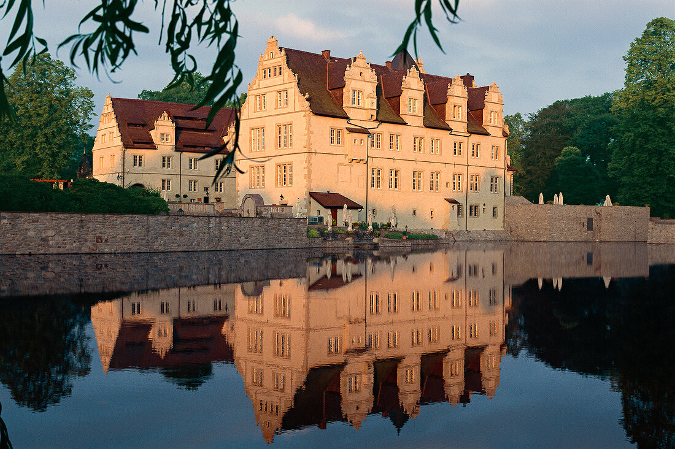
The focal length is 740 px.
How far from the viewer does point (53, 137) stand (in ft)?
222

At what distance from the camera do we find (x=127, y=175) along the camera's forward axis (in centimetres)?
7469

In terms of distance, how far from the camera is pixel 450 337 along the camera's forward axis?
1522cm

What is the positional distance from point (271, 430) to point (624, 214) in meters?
74.7

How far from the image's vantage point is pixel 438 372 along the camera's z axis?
11734mm

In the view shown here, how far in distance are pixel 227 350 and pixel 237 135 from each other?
8147 millimetres

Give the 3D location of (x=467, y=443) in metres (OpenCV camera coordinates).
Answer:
(1.44, 2.43, 8.22)

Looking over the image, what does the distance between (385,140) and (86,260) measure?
37657 millimetres

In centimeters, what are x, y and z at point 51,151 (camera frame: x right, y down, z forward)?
(-2591, -659, 6719)

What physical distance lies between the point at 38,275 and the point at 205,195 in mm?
51523

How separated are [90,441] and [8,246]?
31.3m

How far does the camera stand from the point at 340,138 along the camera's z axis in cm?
6444

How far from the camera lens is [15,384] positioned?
10.5 metres

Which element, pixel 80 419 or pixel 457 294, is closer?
pixel 80 419

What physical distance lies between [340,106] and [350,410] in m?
57.1

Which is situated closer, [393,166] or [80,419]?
[80,419]

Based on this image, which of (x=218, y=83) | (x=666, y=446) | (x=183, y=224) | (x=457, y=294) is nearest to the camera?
(x=218, y=83)

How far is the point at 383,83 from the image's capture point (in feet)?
236

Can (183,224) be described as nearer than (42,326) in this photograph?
No

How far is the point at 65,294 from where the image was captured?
69.5 ft

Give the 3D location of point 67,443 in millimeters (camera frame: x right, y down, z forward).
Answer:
(-2924, 2378, 8031)

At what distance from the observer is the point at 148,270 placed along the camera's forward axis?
30.0 metres

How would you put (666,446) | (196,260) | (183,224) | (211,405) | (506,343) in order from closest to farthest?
(666,446) → (211,405) → (506,343) → (196,260) → (183,224)
